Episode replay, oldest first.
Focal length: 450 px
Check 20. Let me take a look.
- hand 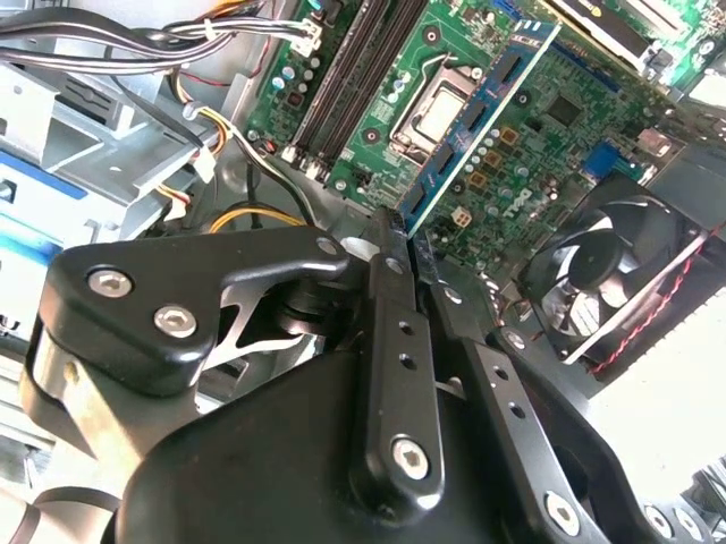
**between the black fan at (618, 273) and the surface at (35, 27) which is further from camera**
the black fan at (618, 273)

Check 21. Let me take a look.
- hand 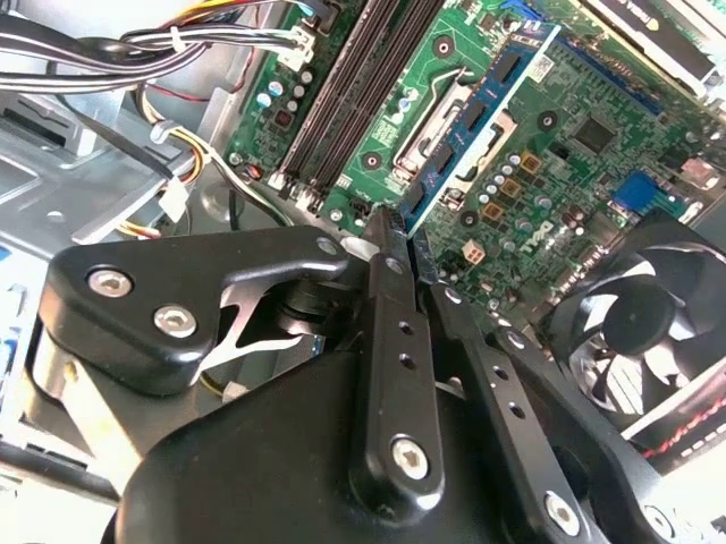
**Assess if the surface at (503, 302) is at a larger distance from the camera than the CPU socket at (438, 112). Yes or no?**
yes

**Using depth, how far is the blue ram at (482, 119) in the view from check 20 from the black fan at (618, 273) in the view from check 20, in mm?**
140 mm

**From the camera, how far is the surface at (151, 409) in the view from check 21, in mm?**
71 mm

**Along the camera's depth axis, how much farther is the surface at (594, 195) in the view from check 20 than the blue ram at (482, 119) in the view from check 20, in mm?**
129 mm

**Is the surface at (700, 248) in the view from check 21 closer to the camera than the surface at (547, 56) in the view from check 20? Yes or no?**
yes

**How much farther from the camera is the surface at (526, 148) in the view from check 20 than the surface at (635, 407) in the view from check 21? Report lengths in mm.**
126 mm

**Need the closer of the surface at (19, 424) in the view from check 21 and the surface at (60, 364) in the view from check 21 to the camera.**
the surface at (60, 364) in the view from check 21

